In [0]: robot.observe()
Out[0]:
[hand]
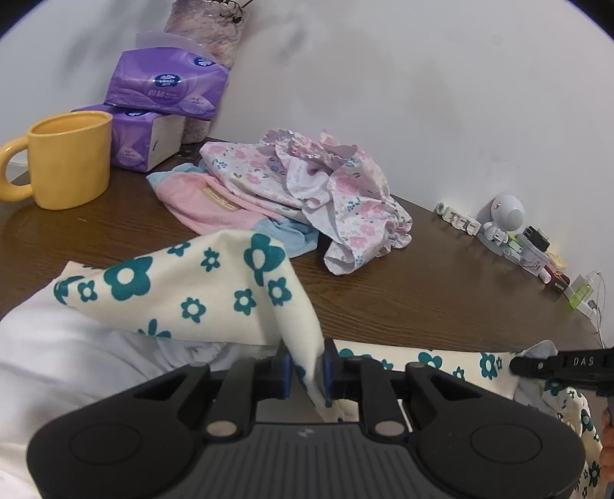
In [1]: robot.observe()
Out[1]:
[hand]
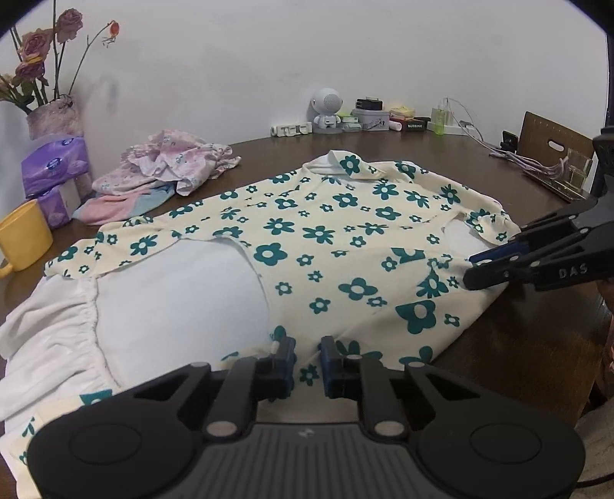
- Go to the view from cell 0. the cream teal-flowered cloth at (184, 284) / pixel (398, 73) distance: 512mm
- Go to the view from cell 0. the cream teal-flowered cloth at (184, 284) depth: 133mm
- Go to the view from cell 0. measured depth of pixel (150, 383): 76mm
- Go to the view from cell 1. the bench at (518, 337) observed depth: 171mm
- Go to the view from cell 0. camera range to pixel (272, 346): 147mm
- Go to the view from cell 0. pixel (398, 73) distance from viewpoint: 398mm
